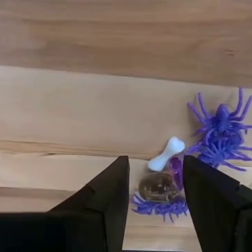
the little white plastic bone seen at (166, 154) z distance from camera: 12.7 cm.
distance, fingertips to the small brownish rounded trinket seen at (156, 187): 4.1 cm.
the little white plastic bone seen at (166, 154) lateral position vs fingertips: Right: 0.6 cm.
